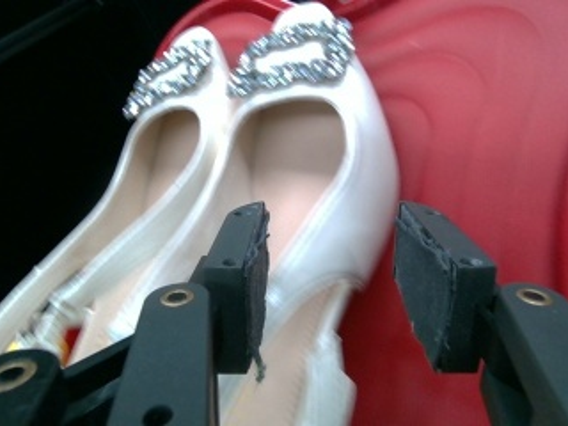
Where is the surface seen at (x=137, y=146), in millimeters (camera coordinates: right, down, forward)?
(-80, -36, 214)

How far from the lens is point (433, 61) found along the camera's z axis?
0.186 metres

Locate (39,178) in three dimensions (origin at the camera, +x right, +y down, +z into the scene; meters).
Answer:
(-0.687, -0.098, 1.111)

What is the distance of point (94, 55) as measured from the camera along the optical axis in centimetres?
114.7

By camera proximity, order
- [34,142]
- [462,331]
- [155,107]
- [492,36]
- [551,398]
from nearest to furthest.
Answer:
[551,398]
[462,331]
[492,36]
[155,107]
[34,142]

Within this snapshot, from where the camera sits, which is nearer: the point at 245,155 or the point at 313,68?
the point at 313,68

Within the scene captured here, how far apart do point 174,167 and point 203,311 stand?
0.157 meters

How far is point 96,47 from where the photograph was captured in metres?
1.143

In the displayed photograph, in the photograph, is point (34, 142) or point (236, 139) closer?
point (236, 139)

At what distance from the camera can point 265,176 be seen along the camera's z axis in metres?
0.188

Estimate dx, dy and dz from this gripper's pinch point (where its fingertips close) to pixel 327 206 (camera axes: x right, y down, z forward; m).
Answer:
(0.001, -0.009, 0.018)

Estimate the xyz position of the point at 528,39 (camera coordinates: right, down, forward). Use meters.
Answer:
(0.110, -0.078, 0.168)

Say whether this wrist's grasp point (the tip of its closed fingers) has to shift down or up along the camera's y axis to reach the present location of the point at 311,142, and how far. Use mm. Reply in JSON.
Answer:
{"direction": "up", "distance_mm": 39}

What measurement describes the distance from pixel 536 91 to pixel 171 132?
6.94 inches

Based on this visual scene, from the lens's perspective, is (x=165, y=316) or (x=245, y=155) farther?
(x=245, y=155)

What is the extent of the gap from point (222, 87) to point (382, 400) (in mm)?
159

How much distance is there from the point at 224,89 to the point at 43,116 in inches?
43.94

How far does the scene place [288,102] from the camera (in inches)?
7.05

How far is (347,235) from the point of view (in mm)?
134

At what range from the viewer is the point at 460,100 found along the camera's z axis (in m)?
0.175

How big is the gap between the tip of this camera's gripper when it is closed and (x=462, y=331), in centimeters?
4.7

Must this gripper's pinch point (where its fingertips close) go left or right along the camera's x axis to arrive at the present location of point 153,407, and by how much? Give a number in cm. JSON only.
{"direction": "left", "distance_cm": 3.0}

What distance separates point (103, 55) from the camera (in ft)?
3.826

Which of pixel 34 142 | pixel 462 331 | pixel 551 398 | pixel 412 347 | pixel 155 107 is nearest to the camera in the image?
pixel 551 398

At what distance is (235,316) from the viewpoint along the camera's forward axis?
0.075m
